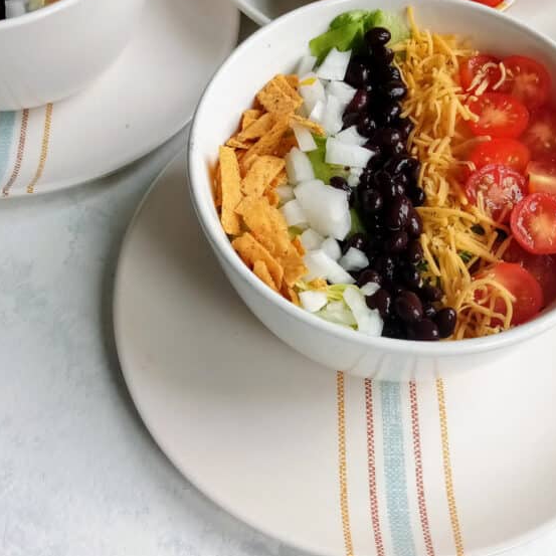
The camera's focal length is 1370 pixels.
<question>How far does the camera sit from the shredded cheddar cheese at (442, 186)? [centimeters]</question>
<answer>51.0</answer>
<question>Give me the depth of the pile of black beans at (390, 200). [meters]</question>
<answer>0.497</answer>
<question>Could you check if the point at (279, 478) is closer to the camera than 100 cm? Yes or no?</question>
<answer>Yes</answer>
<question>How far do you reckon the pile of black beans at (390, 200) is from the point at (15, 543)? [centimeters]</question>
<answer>18.5</answer>
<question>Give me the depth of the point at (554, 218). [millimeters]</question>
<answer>491</answer>
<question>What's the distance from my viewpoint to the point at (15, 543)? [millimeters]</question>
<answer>502</answer>
